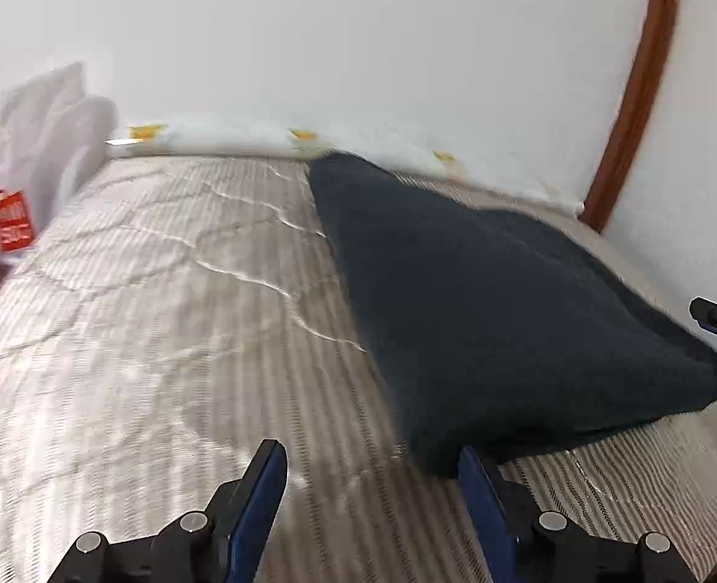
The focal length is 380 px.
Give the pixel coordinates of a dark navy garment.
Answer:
(502, 318)

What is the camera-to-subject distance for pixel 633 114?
62.8 centimetres

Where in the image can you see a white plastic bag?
(35, 134)

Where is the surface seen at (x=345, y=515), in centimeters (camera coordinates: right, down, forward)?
(-0.7, 9.8, 14.7)

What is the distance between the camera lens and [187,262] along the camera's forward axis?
0.948 ft

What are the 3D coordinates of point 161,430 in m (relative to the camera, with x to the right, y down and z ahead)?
(-0.104, 0.068, 0.168)

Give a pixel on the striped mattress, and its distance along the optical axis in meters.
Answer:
(134,355), 0.204 meters

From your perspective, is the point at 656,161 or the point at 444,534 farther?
the point at 656,161

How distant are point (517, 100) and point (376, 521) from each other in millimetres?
750

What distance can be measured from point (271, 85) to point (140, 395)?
516mm

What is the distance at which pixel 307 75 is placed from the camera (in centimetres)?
53.2

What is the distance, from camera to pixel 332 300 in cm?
27.5

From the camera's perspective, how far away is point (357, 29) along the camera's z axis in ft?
1.647

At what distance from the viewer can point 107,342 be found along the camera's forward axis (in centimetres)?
20.7

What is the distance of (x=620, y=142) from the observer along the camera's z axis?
2.216ft

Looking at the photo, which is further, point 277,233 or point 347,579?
point 277,233

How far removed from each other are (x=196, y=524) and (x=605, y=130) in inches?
39.02

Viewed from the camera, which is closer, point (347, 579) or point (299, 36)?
point (347, 579)

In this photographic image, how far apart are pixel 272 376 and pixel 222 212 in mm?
230

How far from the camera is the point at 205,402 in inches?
7.35
